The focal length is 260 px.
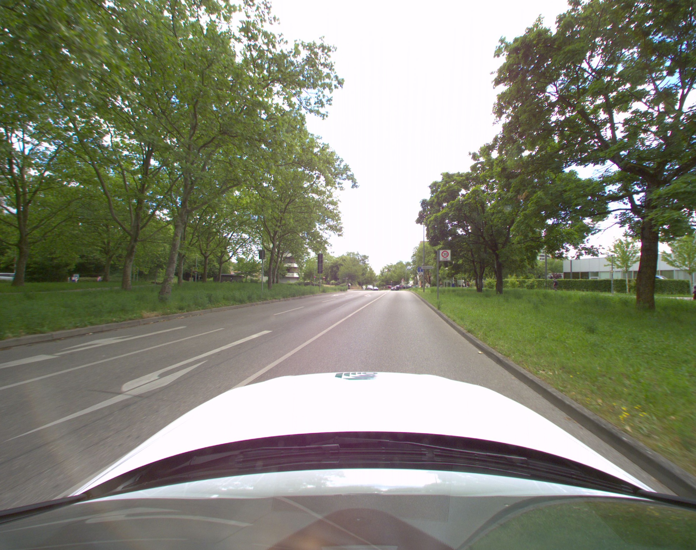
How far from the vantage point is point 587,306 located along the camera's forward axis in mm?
10168

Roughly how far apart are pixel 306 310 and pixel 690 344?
11.1 meters

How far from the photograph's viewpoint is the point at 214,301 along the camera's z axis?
12.0 m

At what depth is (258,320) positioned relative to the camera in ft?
30.3

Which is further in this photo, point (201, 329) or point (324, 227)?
point (324, 227)

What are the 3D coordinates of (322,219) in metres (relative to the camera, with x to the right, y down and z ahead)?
(-2.79, -4.96, 24.26)

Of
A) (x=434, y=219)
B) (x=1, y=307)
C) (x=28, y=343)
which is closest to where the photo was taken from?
(x=28, y=343)

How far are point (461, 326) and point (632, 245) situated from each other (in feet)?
106

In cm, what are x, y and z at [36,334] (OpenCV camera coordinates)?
(-742, 141, 612)

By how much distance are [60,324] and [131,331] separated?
146 cm

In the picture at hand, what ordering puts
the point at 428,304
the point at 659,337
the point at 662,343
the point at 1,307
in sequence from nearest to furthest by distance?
the point at 662,343
the point at 659,337
the point at 1,307
the point at 428,304

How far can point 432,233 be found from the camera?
17631mm

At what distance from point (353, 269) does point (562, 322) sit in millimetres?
62106

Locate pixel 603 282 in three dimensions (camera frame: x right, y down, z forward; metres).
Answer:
(28.34, 1.05, 29.48)

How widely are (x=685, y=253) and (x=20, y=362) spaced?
45810mm

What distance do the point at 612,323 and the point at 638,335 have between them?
999mm

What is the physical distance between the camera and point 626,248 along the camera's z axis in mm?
27178

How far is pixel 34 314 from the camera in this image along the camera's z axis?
729cm

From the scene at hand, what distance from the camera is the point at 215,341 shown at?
6.29 meters

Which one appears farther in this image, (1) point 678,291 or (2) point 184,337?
(1) point 678,291

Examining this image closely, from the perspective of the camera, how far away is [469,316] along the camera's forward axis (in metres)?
8.57

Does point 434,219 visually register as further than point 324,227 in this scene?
No

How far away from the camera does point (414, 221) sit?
835 inches
